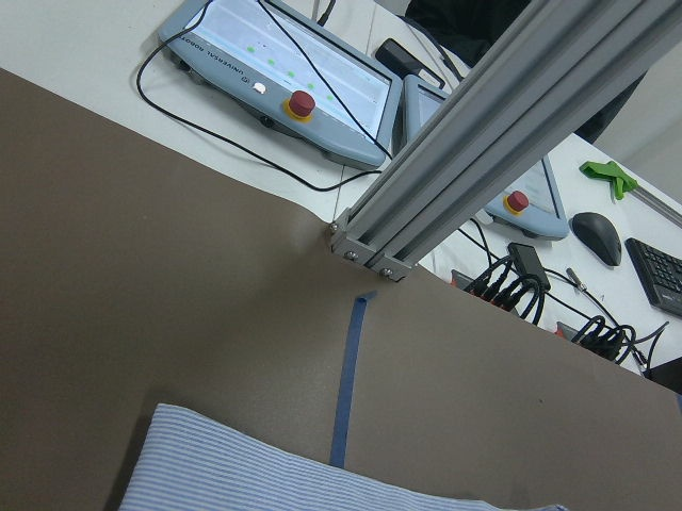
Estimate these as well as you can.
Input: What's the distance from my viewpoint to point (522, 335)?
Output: 45.6 centimetres
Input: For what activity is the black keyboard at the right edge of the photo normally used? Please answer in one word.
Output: Typing
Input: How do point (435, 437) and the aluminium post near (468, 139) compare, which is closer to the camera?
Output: the aluminium post near (468, 139)
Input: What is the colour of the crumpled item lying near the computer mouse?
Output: The crumpled item is green.
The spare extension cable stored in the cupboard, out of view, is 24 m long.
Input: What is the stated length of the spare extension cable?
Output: 24 m
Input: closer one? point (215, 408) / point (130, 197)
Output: point (215, 408)
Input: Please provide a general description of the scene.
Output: A brown work surface bearing a strip of tape and a striped cloth occupies the foreground, with a metal post extending diagonally across the view. Behind it, a white table holds touchscreen control devices, a computer mouse, a keyboard and numerous cables.
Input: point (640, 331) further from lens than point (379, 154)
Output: yes
